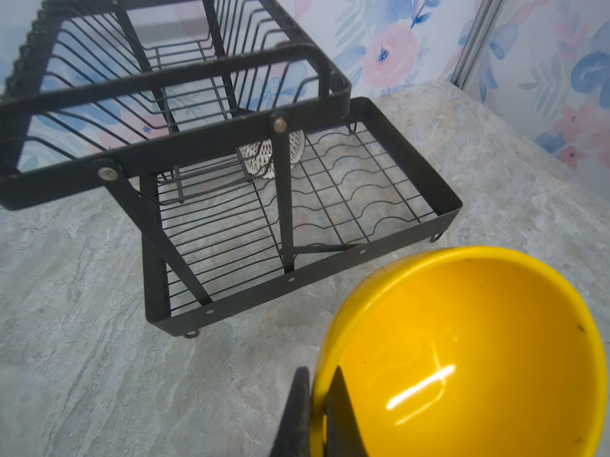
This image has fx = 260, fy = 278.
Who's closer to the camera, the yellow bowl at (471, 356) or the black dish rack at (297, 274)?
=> The yellow bowl
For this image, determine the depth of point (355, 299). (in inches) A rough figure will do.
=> 4in
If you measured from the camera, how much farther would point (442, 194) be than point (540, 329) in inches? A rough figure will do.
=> 11in
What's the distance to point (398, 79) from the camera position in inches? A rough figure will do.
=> 24in
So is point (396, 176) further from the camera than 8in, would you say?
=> Yep
